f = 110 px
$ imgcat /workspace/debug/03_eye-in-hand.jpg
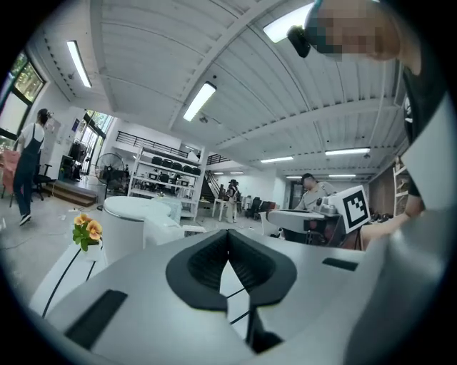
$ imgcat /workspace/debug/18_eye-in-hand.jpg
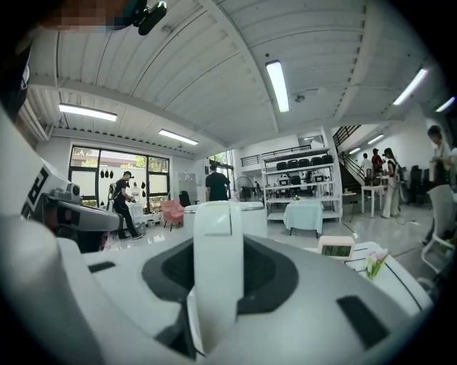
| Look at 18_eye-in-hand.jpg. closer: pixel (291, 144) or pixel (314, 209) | pixel (314, 209) |
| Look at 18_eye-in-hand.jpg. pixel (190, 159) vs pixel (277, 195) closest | pixel (277, 195) |
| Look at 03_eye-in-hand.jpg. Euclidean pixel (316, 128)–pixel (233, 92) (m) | 1.98 |
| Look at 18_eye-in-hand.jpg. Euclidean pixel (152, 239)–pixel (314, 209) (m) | 3.52 |
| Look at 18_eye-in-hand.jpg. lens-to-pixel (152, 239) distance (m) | 2.18 |
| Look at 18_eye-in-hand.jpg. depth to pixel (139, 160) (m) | 3.28 |
